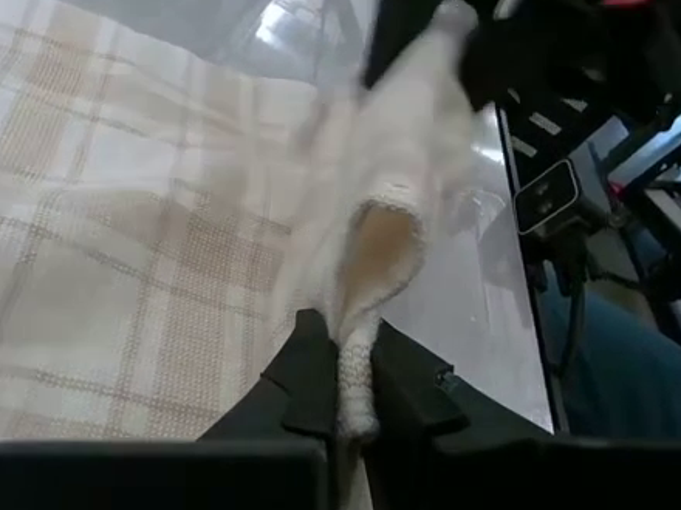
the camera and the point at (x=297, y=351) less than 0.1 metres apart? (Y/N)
Y
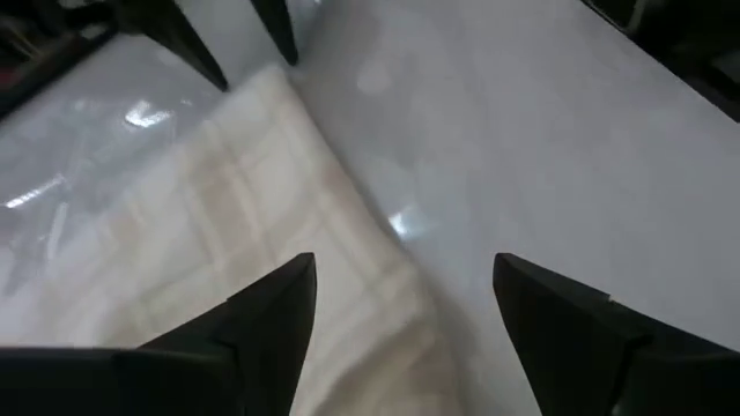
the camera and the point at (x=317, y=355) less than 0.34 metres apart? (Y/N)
Y
